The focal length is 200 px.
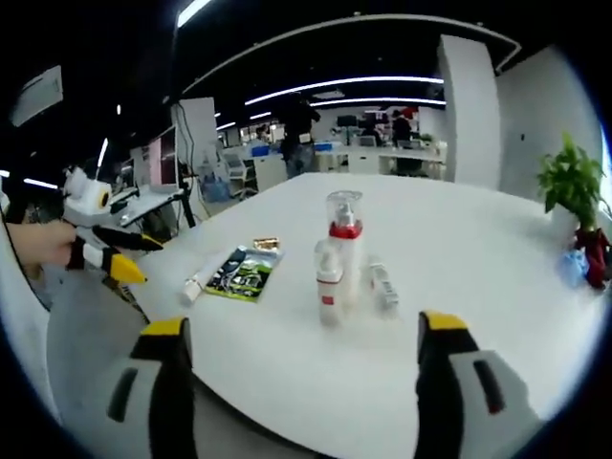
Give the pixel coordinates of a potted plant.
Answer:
(571, 182)

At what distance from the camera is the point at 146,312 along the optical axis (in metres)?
0.275

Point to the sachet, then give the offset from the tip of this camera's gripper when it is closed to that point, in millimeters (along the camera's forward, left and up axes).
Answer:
[241,271], offset (257, 137, -30)

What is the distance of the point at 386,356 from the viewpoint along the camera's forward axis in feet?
0.634

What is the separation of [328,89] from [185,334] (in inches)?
246.84

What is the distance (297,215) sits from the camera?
0.631m

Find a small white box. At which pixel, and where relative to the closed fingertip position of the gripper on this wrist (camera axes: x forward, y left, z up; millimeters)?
(383, 284), offset (146, -107, -28)

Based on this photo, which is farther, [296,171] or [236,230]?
[296,171]

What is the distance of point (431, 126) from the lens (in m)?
4.297

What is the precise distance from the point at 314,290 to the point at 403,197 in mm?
568

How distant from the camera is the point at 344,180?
3.315 ft

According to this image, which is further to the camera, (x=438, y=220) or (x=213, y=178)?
(x=213, y=178)

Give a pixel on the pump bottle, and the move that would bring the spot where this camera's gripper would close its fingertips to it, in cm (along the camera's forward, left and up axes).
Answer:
[343,244], offset (10.6, -3.6, 3.7)

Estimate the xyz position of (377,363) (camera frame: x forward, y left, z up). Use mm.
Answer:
(186, -87, -160)

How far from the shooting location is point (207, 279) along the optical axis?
35.5 cm

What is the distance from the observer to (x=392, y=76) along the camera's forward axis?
321.1 centimetres

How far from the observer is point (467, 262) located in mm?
311

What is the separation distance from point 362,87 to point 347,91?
0.473m

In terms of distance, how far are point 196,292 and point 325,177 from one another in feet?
3.121

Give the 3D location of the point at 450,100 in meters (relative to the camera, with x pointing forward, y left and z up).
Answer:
(1.656, -1.892, 1.646)

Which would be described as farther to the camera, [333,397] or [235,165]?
[235,165]
